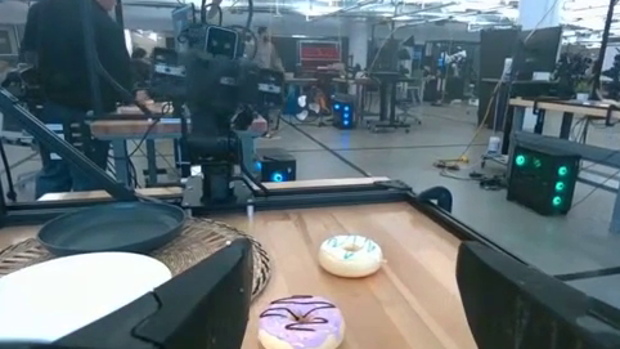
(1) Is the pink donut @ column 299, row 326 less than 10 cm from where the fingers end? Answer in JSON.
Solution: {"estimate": false}
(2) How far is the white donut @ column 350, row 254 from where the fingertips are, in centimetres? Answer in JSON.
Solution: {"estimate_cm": 43.4}
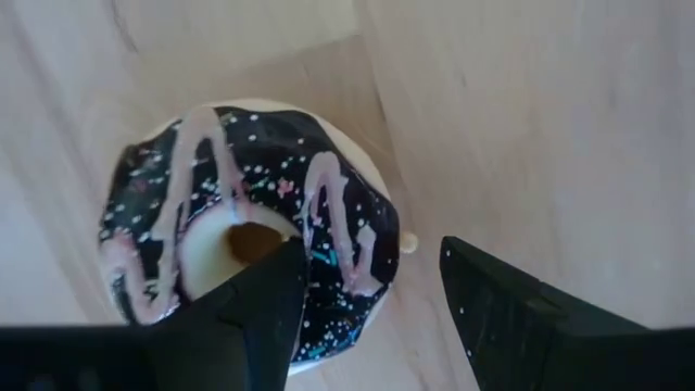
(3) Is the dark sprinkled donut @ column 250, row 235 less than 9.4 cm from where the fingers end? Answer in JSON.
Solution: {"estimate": true}
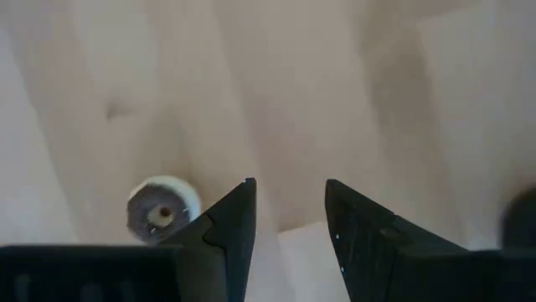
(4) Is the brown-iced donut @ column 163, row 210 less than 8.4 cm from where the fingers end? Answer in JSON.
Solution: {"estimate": false}
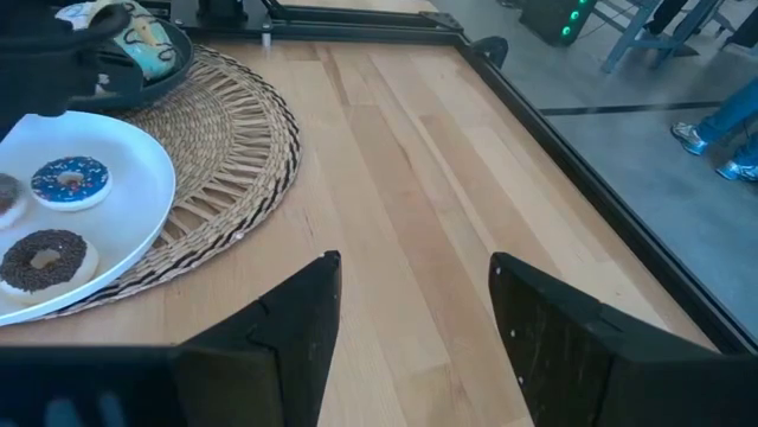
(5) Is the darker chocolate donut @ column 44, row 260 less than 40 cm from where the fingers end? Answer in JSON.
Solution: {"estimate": true}
